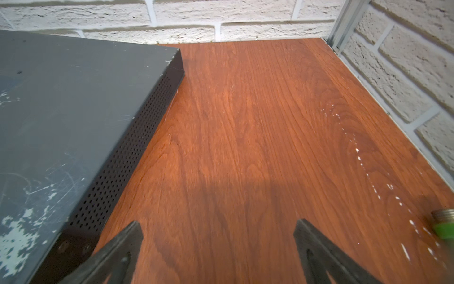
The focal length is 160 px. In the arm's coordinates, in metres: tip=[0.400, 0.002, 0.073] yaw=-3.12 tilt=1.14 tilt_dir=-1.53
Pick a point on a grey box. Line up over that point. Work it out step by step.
Grey box: at (61, 110)
Where the gripper would land: (224, 246)
Error right in the picture ≈ -0.176 m
Error up in the picture ≈ 0.108 m
Picture right, in the arm's axes = (cos(yaw), sin(yaw)) = (cos(-3.12), sin(-3.12)) = (-1.000, -0.022)
Picture up, in the arm's axes = (-sin(yaw), cos(yaw)) = (0.022, -1.000)
Move = error right × picture right + error up × picture up = -0.176 × (-1.000, -0.022) + 0.108 × (0.022, -1.000) = (0.178, -0.104) m
New position = tip + move = (0.400, 0.002) + (0.178, -0.104) = (0.578, -0.102) m
Distance to move = √(0.178² + (-0.104)²) = 0.206 m
Already lined up (within 0.02 m)? 0.206 ≥ 0.02, so no
